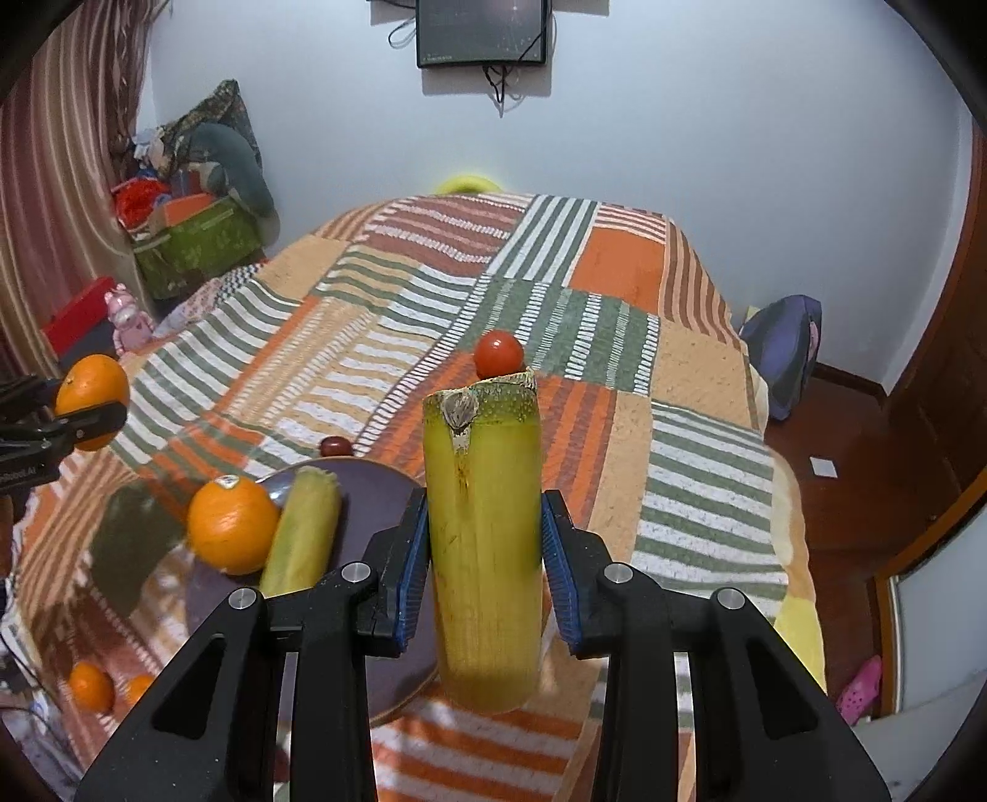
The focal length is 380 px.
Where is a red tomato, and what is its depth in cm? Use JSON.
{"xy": [498, 355], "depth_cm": 34.6}
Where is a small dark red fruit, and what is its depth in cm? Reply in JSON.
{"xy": [334, 446], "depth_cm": 27.8}
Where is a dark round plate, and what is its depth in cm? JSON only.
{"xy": [375, 491], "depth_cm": 25.3}
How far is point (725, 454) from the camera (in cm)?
27.7
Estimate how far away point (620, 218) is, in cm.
53.4
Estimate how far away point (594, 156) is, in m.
0.98
